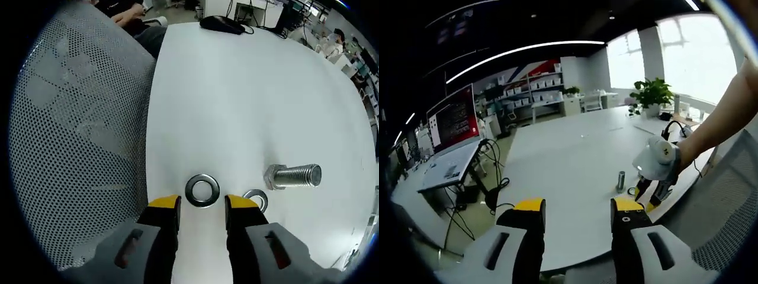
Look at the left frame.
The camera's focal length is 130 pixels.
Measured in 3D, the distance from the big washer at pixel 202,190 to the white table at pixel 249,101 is 12.5 centimeters.
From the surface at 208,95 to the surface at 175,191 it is 11.9 centimeters.
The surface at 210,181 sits 12.0 centimeters from the camera.
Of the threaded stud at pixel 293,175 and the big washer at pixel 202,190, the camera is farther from the big washer.
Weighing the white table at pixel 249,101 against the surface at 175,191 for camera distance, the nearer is the surface at 175,191.
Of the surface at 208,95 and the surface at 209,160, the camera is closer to the surface at 209,160.
